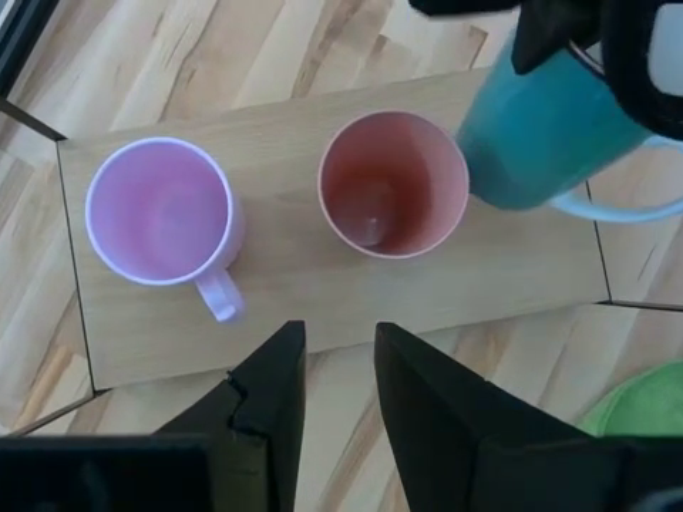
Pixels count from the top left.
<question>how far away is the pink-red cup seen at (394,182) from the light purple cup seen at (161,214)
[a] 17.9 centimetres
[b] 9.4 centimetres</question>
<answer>a</answer>
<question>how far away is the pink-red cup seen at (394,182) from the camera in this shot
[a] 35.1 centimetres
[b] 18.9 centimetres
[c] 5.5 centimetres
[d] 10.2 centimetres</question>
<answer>a</answer>
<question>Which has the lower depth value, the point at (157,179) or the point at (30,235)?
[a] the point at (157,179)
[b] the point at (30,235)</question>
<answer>a</answer>
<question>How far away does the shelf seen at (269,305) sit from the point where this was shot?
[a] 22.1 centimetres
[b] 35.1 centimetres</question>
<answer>b</answer>
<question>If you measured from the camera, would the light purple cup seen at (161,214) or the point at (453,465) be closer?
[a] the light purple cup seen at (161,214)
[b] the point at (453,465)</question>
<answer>b</answer>
